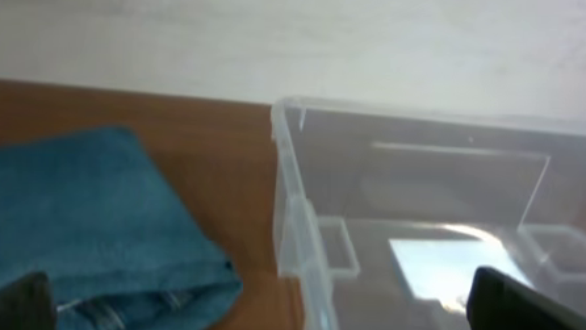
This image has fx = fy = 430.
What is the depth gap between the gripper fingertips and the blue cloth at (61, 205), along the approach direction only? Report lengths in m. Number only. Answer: 0.207
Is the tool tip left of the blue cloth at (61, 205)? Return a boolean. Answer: False
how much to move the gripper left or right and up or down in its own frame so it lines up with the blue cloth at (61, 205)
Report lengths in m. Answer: 0.161 to the left; 0.120 down
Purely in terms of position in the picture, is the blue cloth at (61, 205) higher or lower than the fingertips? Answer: Higher
